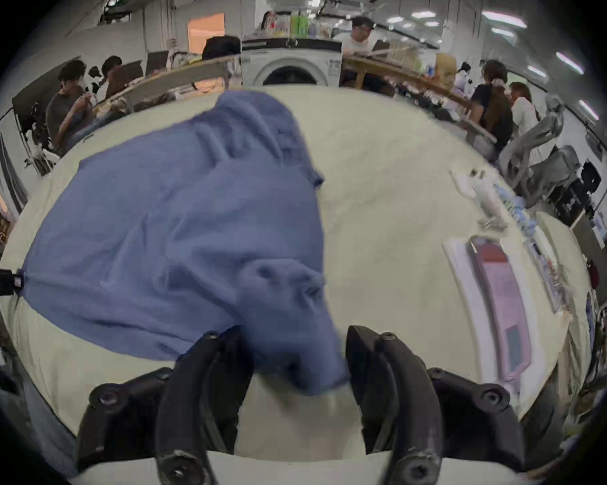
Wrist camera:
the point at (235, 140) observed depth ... 0.230 metres
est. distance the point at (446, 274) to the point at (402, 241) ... 0.055 metres
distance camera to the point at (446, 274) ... 0.147 metres
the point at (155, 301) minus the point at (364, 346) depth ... 0.033 metres
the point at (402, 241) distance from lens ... 0.166 metres
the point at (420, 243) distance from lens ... 0.167 metres
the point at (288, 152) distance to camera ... 0.226 metres
